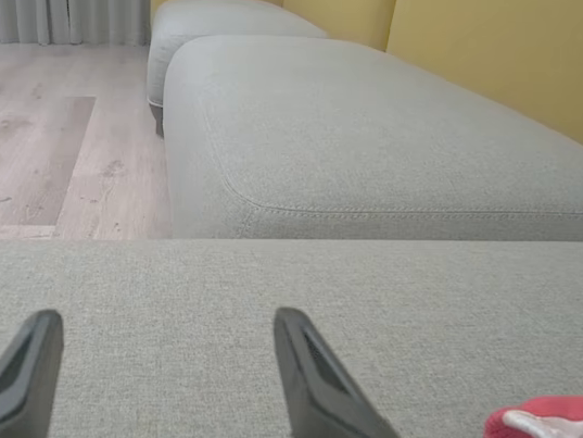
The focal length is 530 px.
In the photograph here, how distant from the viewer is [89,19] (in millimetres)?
3316

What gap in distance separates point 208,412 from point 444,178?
47.9 cm

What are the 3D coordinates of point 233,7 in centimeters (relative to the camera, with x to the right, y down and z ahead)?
(-23.1, -81.8, 216.3)

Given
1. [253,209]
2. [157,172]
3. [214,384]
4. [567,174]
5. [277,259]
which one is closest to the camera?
[214,384]

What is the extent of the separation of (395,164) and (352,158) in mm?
48

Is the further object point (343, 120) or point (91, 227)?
point (91, 227)

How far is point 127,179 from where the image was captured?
4.703 ft

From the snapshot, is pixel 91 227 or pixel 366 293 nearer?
pixel 366 293

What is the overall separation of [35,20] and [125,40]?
57.5 cm

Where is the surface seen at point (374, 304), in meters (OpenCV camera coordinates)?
(0.048, 0.052, 0.333)

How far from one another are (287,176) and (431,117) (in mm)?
291

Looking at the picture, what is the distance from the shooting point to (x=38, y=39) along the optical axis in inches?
128.49

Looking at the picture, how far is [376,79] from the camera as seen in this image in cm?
105.0

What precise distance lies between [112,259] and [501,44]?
3.309 ft

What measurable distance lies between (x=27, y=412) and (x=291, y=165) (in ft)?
1.862

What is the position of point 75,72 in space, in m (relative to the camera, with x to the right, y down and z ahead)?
(-1.073, -0.747, 2.597)

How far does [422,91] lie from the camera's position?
992mm

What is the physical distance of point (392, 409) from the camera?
24.9 centimetres

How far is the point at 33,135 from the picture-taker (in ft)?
5.535

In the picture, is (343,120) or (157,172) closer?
(343,120)

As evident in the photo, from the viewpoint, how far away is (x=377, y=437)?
0.250ft

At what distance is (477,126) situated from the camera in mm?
799

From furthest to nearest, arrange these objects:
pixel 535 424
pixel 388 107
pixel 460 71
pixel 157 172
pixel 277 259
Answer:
pixel 157 172 → pixel 460 71 → pixel 388 107 → pixel 277 259 → pixel 535 424
